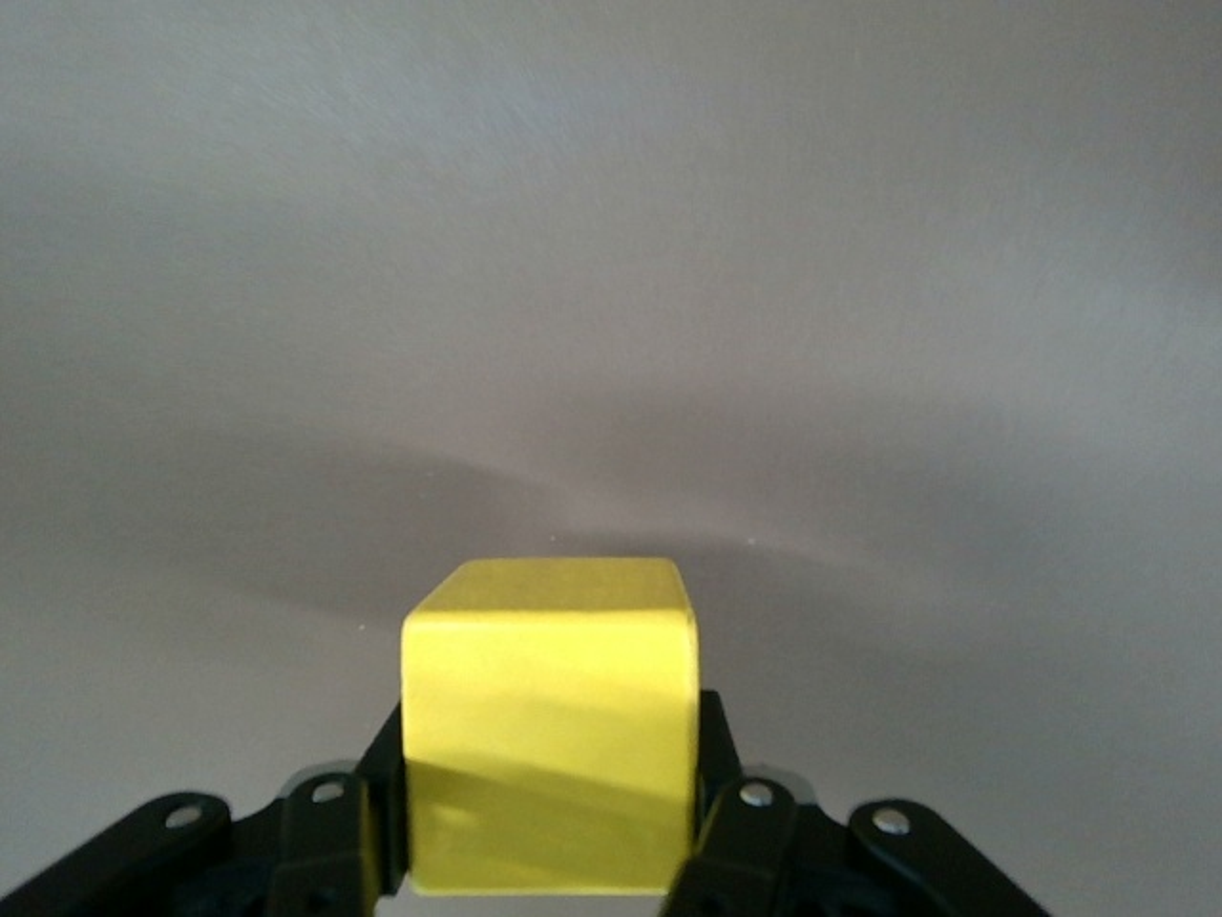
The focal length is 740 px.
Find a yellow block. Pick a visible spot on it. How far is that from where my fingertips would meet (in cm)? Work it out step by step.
Where the fingertips would meet: at (567, 730), depth: about 16.4 cm
Yellow block: at (554, 679), depth: about 12.4 cm
Ahead = object depth - fingertip depth = 12.4 - 16.4 = -4.0 cm
Right of the fingertips: about 0.1 cm
Down from the fingertips: about -2.3 cm
Straight-line distance = sqrt(ahead^2 + right^2 + down^2) = sqrt((-4.0)^2 + 0.1^2 + (-2.3)^2) = 4.6 cm
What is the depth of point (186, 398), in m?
0.222
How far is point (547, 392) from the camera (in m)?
0.216
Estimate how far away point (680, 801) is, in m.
0.126
